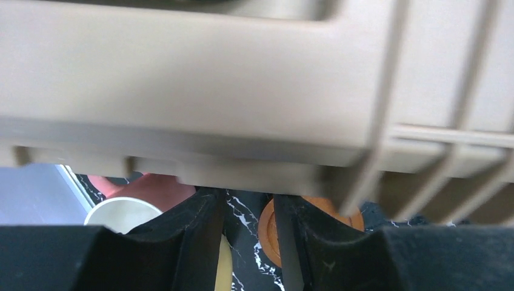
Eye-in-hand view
What's the lateral misalignment of the brown saucer at (268, 236) relative to the jaws, in cm?
Answer: 2.0 centimeters to the right
Tool tip moves 1.5 centimeters along its heading. Still short of the brown saucer at (268, 236) afterwards? Reply YES or NO.
Answer: YES
